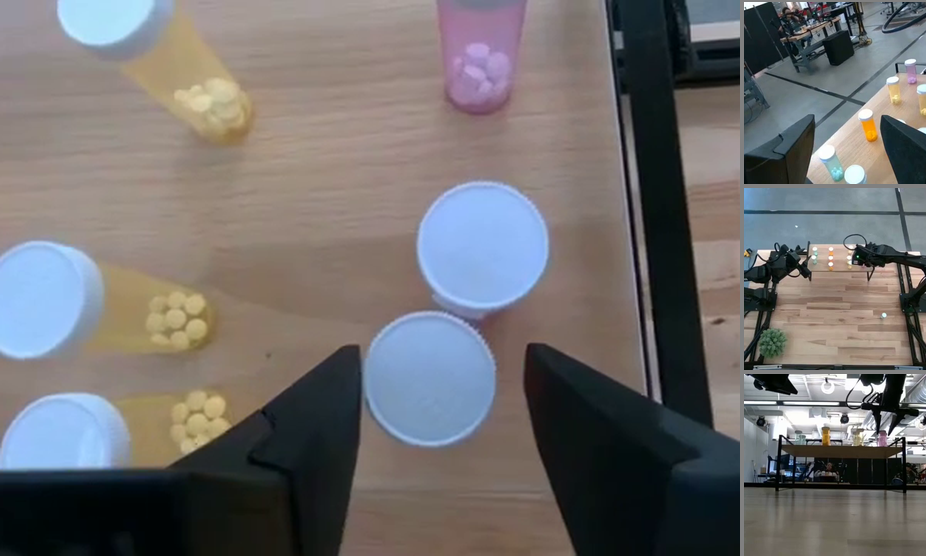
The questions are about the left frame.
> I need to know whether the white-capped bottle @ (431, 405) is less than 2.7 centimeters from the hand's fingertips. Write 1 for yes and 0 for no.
1
